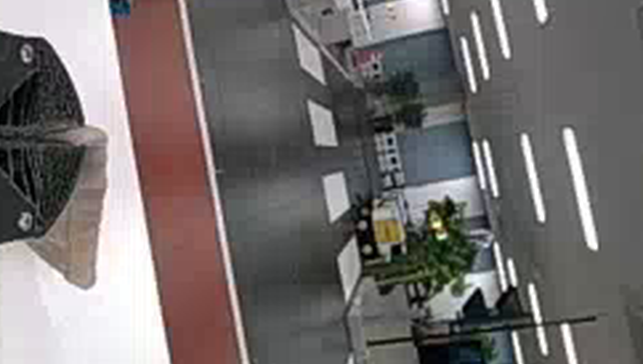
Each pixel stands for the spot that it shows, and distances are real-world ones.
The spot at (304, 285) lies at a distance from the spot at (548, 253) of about 4.98 metres.
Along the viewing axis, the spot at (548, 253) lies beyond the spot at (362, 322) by 1.69 metres.
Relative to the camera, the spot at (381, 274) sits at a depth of 8.75 metres.
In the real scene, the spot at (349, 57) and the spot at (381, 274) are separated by 3.92 metres, point to point.
